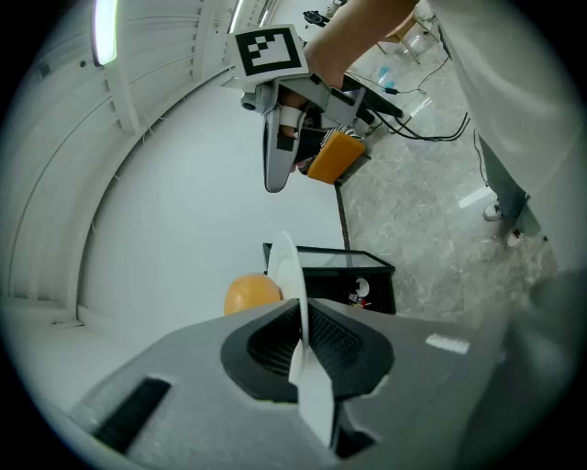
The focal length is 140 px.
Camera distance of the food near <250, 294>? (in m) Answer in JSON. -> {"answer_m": 0.13}
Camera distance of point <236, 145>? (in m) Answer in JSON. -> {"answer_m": 1.41}
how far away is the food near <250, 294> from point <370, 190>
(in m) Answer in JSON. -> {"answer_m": 1.59}
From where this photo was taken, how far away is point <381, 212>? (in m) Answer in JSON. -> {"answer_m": 1.22}
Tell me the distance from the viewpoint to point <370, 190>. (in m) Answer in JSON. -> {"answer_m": 1.37}
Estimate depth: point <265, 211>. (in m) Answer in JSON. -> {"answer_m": 1.30}
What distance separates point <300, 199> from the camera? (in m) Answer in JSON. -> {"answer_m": 1.51}
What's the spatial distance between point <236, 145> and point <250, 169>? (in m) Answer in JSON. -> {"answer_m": 0.42}
